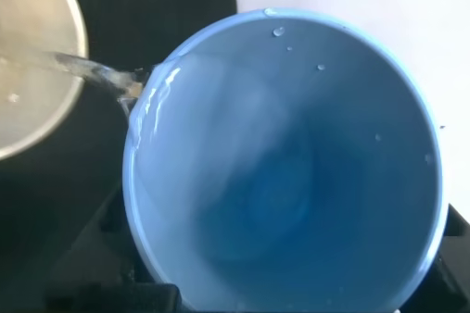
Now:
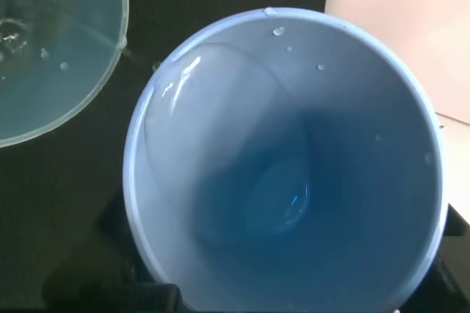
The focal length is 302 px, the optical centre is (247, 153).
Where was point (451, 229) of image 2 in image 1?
on the gripper
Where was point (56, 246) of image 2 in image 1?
out of view
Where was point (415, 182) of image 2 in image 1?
on the gripper
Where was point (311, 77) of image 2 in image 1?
moved
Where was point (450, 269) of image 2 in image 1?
on the gripper
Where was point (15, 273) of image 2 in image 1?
out of view
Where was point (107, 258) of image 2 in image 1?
on the gripper
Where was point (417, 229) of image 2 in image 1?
on the gripper
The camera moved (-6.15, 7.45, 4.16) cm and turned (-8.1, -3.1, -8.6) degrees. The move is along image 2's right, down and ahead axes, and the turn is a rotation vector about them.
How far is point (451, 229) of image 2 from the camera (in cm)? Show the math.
Same point in image 1: it moves with the camera, so can't triangulate
Estimated depth: about 8.1 cm
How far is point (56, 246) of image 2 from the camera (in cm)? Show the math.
Same point in image 1: out of view, so can't triangulate
Estimated depth: about 22.3 cm
